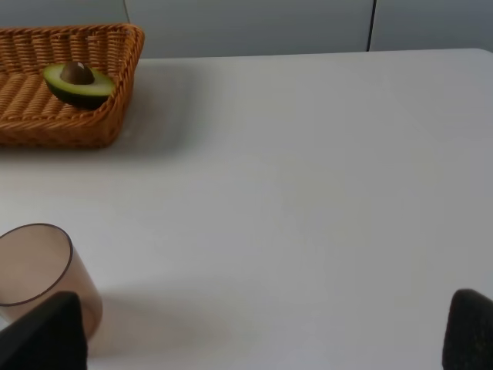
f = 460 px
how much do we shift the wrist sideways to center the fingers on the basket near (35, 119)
Left 22.2 centimeters.
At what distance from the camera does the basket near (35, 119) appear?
Approximately 48.7 centimeters.
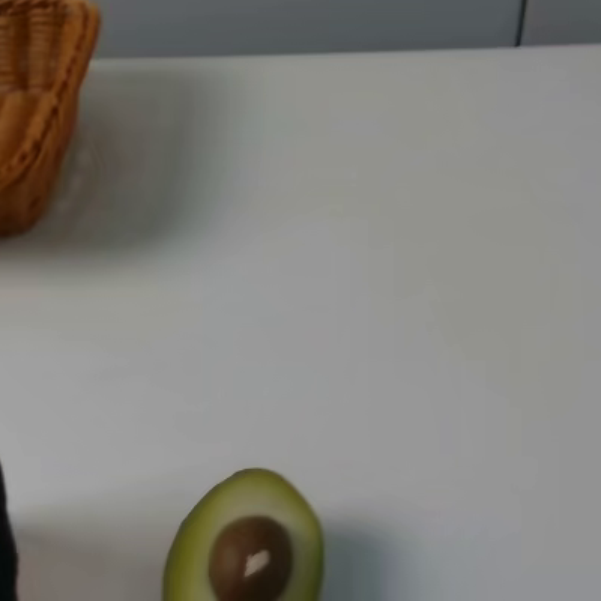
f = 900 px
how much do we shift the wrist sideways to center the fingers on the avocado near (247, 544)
Left 3.6 centimeters.
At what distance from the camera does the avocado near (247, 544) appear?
Approximately 36.6 centimeters.
